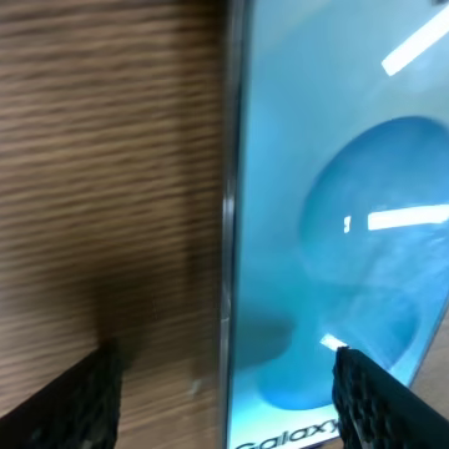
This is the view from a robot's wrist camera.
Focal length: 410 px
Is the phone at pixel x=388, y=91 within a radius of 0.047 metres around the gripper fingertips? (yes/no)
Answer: No.
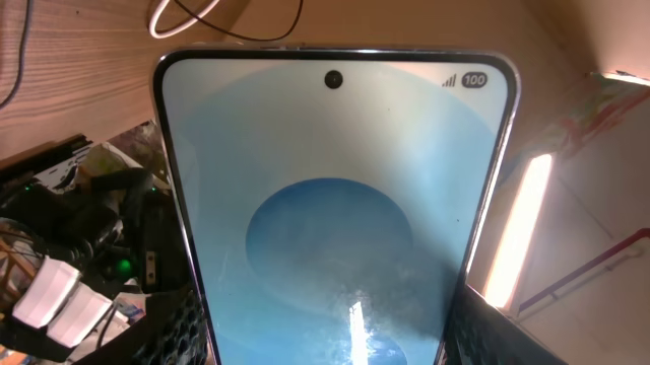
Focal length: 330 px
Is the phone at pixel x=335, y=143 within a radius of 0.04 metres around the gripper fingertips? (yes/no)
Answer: No.
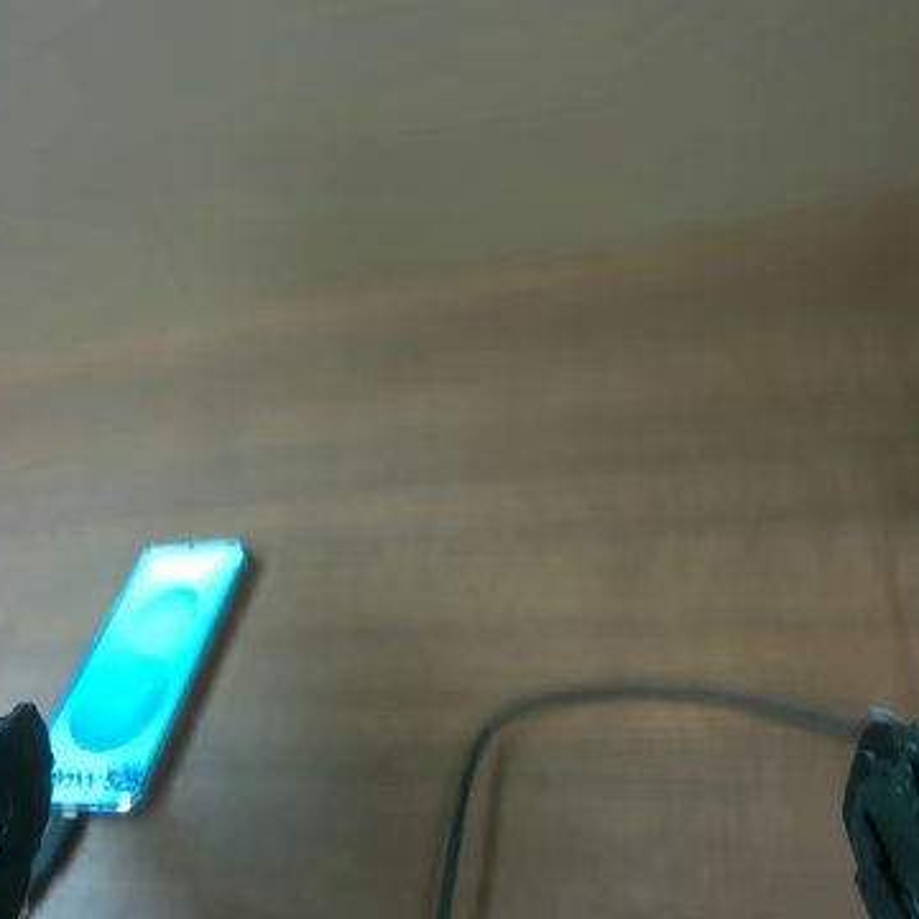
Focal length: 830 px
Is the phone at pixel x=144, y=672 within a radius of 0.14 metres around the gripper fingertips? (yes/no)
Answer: No.
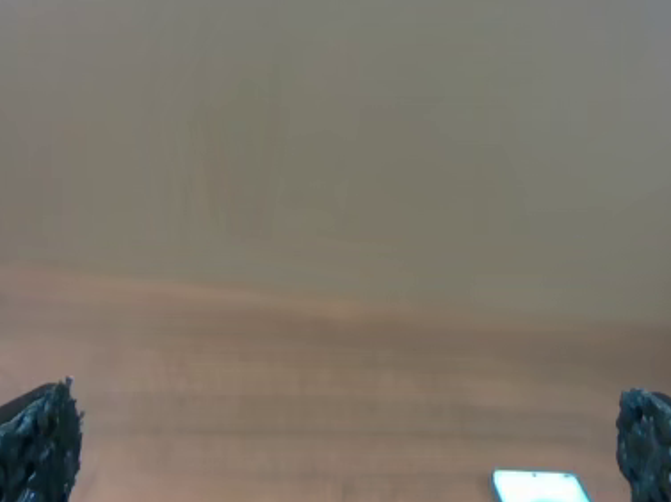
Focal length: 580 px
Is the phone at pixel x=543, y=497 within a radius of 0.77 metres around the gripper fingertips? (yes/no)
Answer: Yes.
